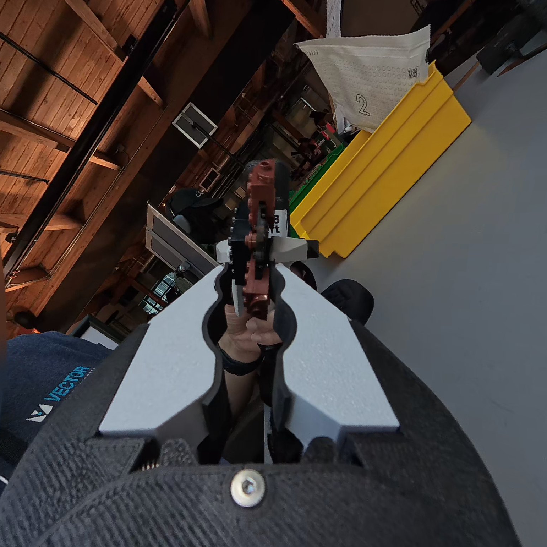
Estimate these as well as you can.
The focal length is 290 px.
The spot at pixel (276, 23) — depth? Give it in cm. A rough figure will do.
470
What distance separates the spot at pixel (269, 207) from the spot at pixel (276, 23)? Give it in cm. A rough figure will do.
597
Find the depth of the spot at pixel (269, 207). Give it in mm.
134
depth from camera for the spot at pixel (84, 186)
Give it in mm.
4757
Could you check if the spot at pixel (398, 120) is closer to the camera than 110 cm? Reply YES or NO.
YES
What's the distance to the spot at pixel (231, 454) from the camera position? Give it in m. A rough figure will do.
0.49
